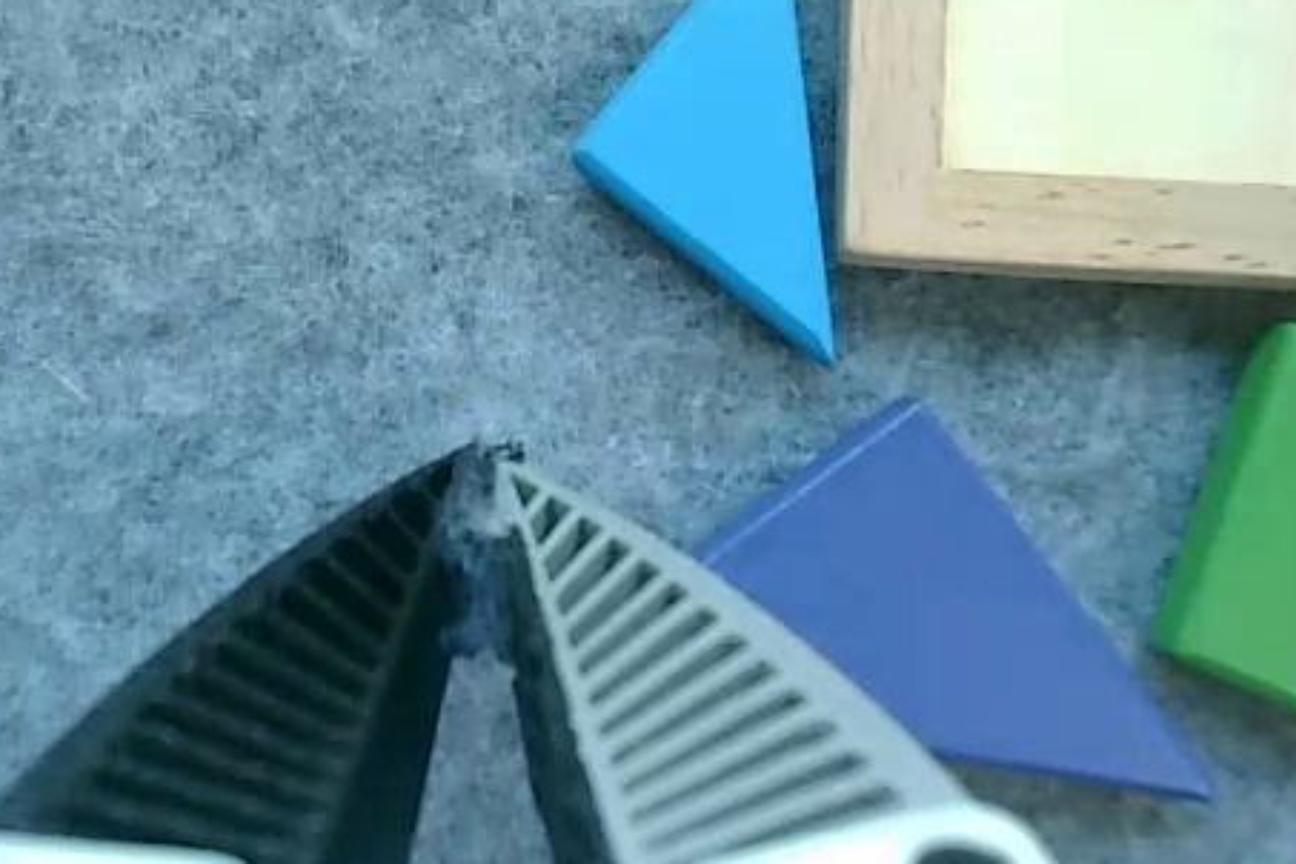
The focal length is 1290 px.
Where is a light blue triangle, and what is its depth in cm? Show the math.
Pixel: (730, 141)
Edge pixels: (576, 160), (812, 134)
Size in pixels = √((812 - 576)² + (160 - 134)²) = 237 px
Real size ≈ 2.3 cm
Distance from the camera = focal length × real size / size in pixels = 1290 × 2.3 / 237 = 12.5 cm
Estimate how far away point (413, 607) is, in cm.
10.4
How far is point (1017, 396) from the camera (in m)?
0.131
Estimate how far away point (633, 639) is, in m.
0.096
